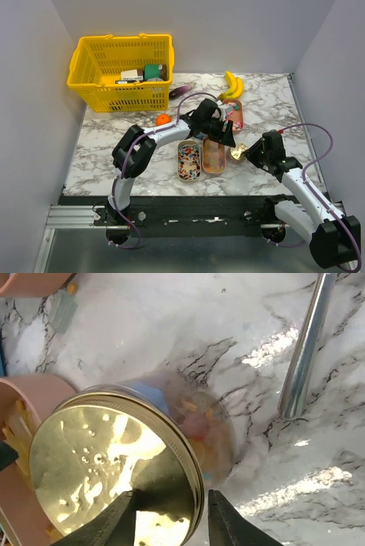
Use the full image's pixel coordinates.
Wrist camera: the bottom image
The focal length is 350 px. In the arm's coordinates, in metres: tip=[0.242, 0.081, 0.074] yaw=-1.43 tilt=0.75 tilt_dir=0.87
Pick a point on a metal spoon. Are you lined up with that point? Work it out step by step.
Metal spoon: pixel (317, 310)
Going straight down, the gripper lands at: (171, 499)
Gap right in the picture ≈ 0.044 m
Gap up in the picture ≈ 0.076 m
Picture right, in the arm's axes = (cos(yaw), sin(yaw)) = (cos(-1.43), sin(-1.43)) = (0.140, -0.990)
Picture up, in the arm's axes = (-sin(yaw), cos(yaw)) = (0.990, 0.140)
Move = gap right × picture right + gap up × picture up = 0.044 × (0.140, -0.990) + 0.076 × (0.990, 0.140) = (0.081, -0.033) m
Goal = tip + move = (0.242, 0.081) + (0.081, -0.033) = (0.323, 0.048) m
Distance to move = √(0.081² + (-0.033)²) = 0.087 m
Lined up (within 0.02 m)? 0.087 ≥ 0.02, so no
